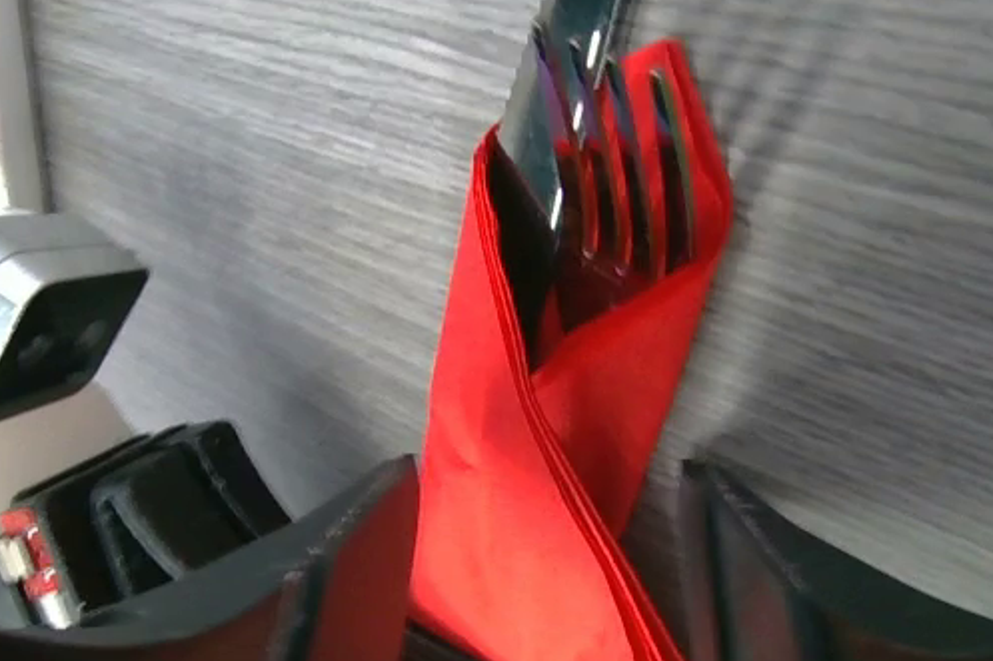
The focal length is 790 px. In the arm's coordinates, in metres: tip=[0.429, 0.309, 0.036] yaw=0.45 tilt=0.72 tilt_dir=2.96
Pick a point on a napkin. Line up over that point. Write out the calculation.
Napkin: at (536, 456)
Where the gripper would land: (549, 480)
Error right in the image ~ -0.003 m
Error up in the image ~ 0.006 m
Image right, in the arm's axes = (cos(yaw), sin(yaw)) = (cos(0.45), sin(0.45)) = (0.900, 0.435)
Image up, in the arm's axes = (-sin(yaw), cos(yaw)) = (-0.435, 0.900)
Move = error right * image right + error up * image up = -0.003 * (0.900, 0.435) + 0.006 * (-0.435, 0.900) = (-0.005, 0.004) m
Goal = tip + move = (0.429, 0.309) + (-0.005, 0.004) = (0.424, 0.313) m
Distance to move = sqrt((-0.005)**2 + 0.004**2) = 0.006 m
Lined up before the move (within 0.02 m)? 0.006 < 0.02, so yes
